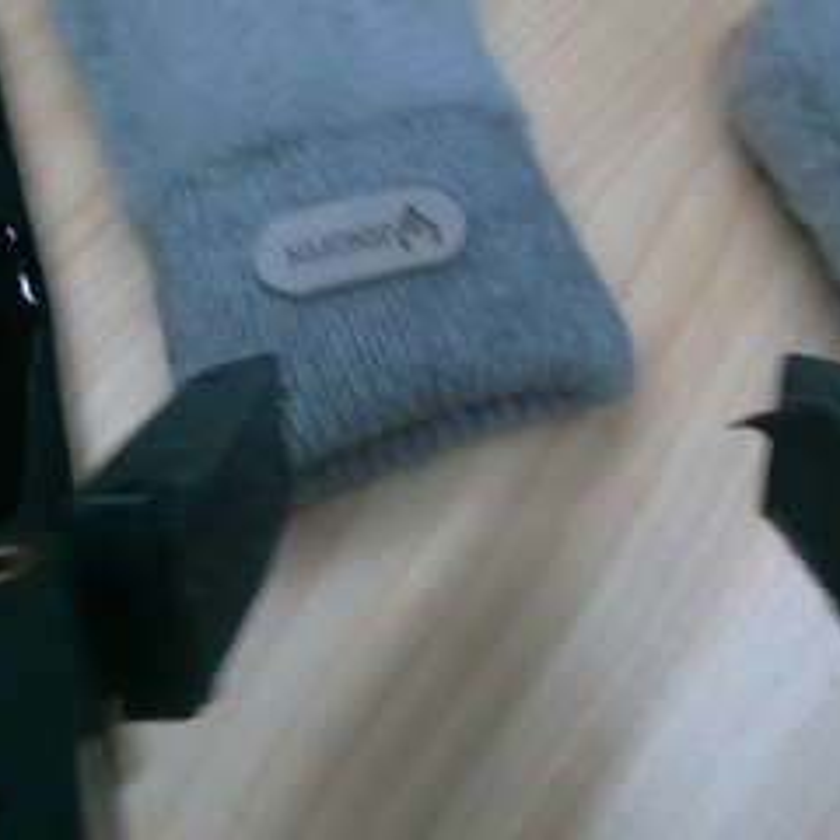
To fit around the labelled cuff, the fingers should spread 81 mm.
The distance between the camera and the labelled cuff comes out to 139 mm.
